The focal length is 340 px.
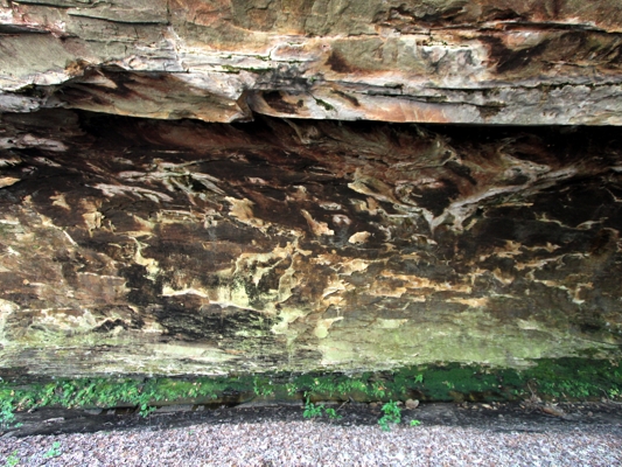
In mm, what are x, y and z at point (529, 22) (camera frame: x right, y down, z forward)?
(796, -767, 1222)

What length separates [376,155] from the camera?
2239mm

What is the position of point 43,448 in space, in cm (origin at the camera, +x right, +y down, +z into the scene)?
(-251, 202, 331)

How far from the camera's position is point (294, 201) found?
2.76m

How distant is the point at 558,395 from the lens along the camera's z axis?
3.57 m

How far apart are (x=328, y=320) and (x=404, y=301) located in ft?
2.58

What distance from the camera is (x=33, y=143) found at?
87.4 inches

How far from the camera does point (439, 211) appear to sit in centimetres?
271

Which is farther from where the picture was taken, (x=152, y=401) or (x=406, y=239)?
(x=152, y=401)

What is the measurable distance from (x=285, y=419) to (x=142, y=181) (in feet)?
8.85

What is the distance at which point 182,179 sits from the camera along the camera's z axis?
2.62 metres

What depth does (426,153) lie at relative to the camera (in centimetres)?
216

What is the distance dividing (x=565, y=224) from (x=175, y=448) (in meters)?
3.99

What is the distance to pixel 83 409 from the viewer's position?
376 cm

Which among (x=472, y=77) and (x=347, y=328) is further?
(x=347, y=328)

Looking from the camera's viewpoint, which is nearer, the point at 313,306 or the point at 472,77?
the point at 472,77

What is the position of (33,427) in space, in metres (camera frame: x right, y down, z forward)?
(-2.79, 1.96, 3.55)

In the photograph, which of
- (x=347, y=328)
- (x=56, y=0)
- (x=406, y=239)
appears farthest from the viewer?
(x=347, y=328)

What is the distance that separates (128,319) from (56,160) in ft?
5.66

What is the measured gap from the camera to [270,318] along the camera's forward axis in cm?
347

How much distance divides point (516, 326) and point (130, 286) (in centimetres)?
385

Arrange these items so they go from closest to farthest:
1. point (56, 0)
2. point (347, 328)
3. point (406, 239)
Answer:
point (56, 0) < point (406, 239) < point (347, 328)

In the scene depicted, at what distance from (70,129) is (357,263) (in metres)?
2.35
